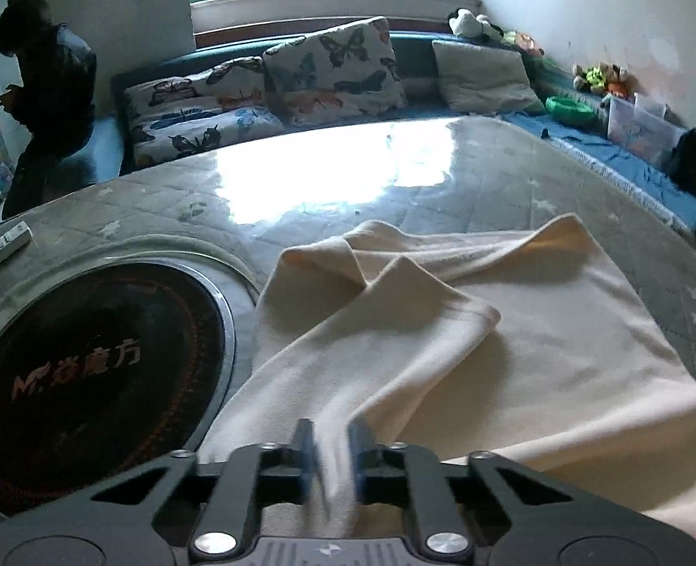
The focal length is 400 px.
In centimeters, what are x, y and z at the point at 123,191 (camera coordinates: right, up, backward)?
(-27.0, 11.9, -42.1)

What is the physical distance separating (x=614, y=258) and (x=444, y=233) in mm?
167

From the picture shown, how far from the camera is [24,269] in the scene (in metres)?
0.312

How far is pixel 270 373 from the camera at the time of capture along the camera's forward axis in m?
0.195

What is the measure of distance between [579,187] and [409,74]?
1.718 metres

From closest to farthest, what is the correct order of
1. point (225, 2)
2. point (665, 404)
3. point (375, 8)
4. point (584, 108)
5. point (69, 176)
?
1. point (665, 404)
2. point (69, 176)
3. point (584, 108)
4. point (225, 2)
5. point (375, 8)

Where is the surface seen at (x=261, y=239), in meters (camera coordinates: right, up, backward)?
(-0.071, 0.037, -0.320)

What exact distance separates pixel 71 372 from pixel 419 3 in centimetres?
302.8

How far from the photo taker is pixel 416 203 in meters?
0.361

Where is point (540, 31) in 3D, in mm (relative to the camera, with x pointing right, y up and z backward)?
(1261, 1701, -2013)

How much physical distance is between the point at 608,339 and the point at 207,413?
0.257 m

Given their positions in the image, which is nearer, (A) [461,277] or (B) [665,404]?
(B) [665,404]

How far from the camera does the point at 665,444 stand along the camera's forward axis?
0.503 ft

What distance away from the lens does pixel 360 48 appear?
1617 mm

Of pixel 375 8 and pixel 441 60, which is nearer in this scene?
pixel 441 60

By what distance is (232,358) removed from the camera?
22.9 cm

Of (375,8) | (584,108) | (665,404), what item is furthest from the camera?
(375,8)

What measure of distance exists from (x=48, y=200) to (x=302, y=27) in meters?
1.660

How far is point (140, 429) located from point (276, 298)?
11.3 centimetres

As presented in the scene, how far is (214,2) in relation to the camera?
1865 mm

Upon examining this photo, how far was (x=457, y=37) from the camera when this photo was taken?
1.919 m

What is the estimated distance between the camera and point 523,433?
177 mm

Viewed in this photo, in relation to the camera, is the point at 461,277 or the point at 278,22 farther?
the point at 278,22
